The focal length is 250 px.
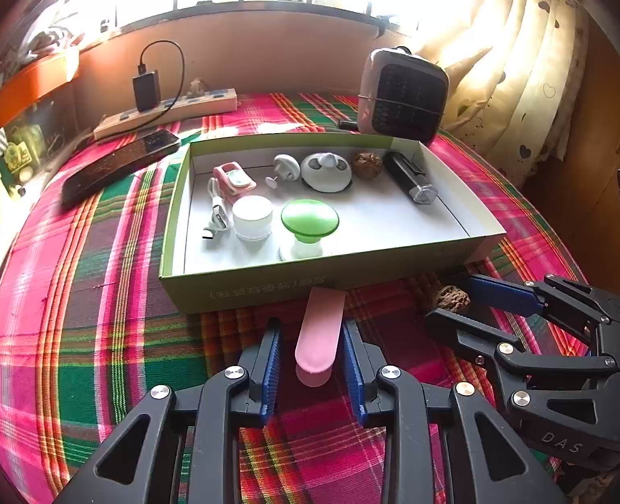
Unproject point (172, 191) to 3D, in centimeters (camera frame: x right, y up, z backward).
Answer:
(-12.2, 5.5, -19.2)

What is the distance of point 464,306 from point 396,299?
1.75 inches

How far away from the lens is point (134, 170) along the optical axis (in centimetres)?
21.2

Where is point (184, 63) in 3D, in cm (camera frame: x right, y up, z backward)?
(-25.5, 38.9, -35.2)

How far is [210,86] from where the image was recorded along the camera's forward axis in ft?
1.35

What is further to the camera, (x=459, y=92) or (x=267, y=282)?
(x=459, y=92)

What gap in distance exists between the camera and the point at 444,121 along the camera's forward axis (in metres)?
0.52

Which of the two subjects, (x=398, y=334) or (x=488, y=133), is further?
(x=488, y=133)

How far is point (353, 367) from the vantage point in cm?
8.2

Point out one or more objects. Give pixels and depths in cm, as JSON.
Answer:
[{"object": "plaid cloth", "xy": [107, 310], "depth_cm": 11.7}, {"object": "green box", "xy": [269, 288], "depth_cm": 12.2}, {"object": "pink case", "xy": [320, 334], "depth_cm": 10.4}]

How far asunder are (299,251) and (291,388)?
0.270 ft

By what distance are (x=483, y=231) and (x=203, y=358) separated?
0.23 m

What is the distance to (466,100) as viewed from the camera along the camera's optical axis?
0.48m

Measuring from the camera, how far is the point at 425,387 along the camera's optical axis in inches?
2.75

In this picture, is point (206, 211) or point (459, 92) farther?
point (459, 92)

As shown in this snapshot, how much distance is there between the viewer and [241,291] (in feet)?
0.39

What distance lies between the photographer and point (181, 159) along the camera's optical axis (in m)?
0.23

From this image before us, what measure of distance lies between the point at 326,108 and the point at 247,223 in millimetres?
347
